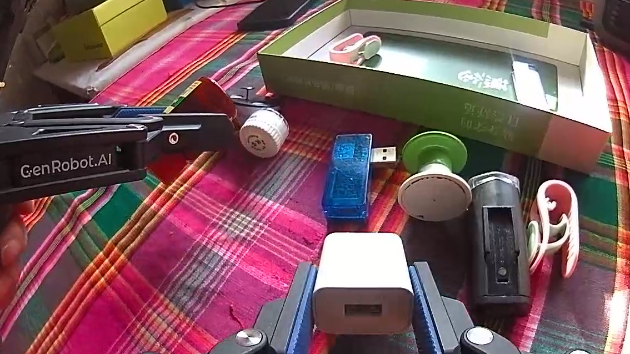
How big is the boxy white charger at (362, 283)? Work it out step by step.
Physical span: about 3.1 cm
Edges: (314, 283), (411, 283)
Span in the image = 411 - 314 = 97 px
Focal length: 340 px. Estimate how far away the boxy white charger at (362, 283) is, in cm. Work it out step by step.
Depth = focal length * physical span / span in the image = 340 * 3.1 / 97 = 10.9 cm
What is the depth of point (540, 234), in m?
0.14
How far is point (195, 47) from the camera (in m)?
0.37
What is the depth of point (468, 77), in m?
0.25
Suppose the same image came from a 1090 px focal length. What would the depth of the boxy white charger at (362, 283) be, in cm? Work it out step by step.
Depth = focal length * physical span / span in the image = 1090 * 3.1 / 97 = 34.8 cm
